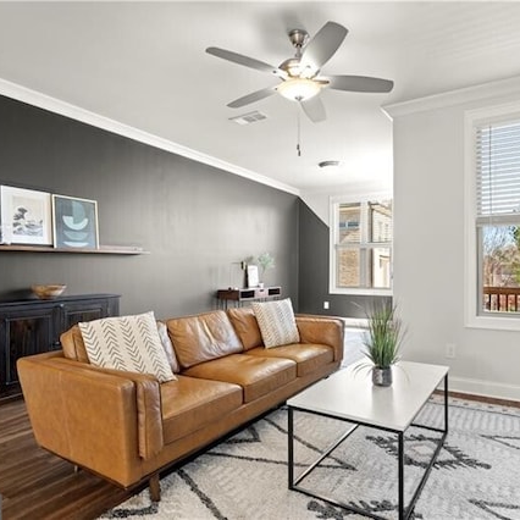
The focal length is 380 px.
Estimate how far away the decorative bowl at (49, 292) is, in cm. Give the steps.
Edges: (31, 289), (66, 287)
Real size ≈ 31.2 cm
Size in pixels = √((66 - 31)² + (289 - 287)²) = 35 px
Depth = focal length × real size / size in pixels = 380 × 31.2 / 35 = 338.7 cm
